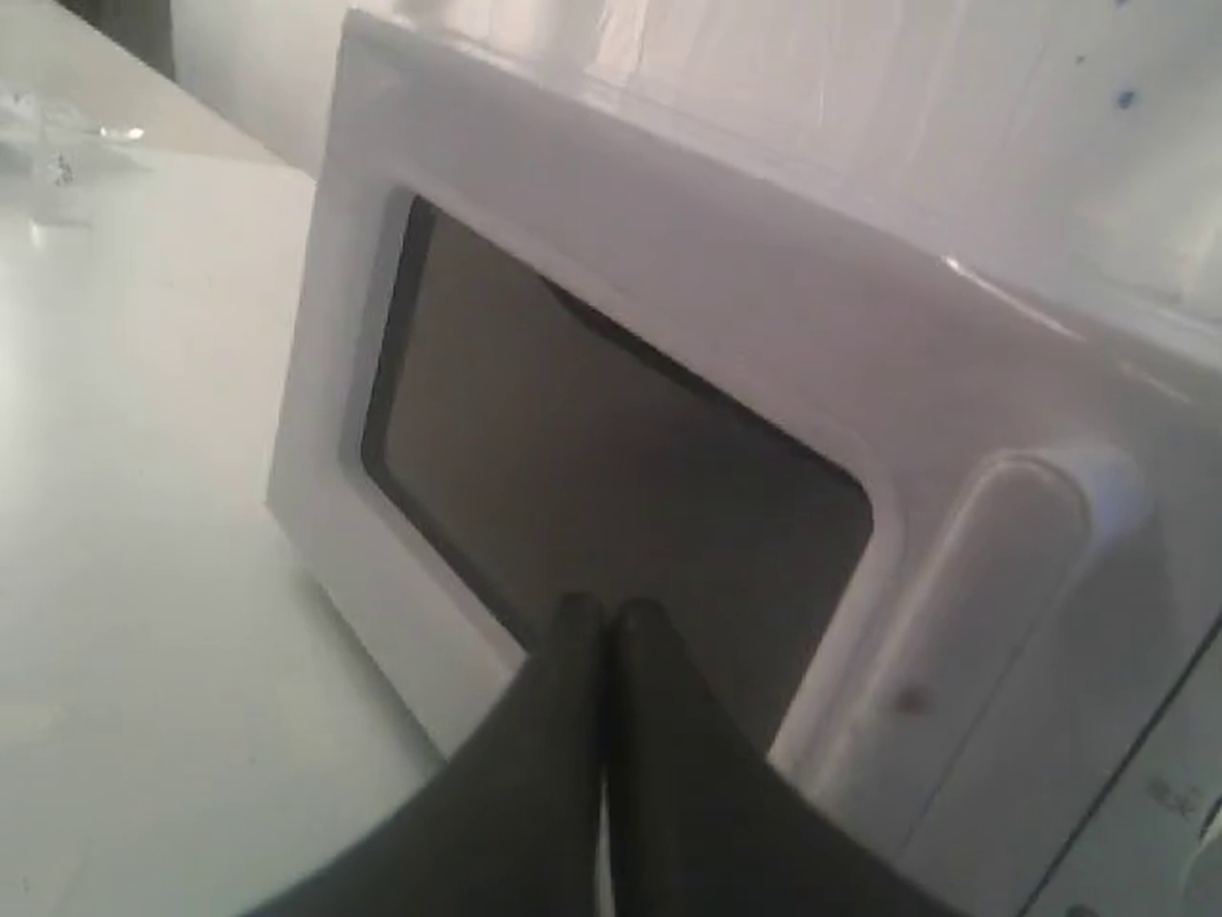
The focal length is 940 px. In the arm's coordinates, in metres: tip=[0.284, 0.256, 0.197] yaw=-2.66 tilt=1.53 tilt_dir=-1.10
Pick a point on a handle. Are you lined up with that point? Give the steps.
Handle: at (993, 612)
Where the gripper would land if lowered straight down: below the image
Gap right in the image ≈ 0.069 m
Gap up in the image ≈ 0.037 m
Image right, in the arm's axes = (cos(yaw), sin(yaw)) = (cos(-2.66), sin(-2.66)) = (-0.886, -0.463)
Image up, in the arm's axes = (-sin(yaw), cos(yaw)) = (0.463, -0.886)
Move = gap right × image right + gap up × image up = 0.069 × (-0.886, -0.463) + 0.037 × (0.463, -0.886) = (-0.044, -0.065) m
New position = tip + move = (0.284, 0.256) + (-0.044, -0.065) = (0.240, 0.191) m
Distance to move = √((-0.044)² + (-0.065)²) = 0.078 m
Lined up (within 0.02 m)? 0.078 ≥ 0.02, so no
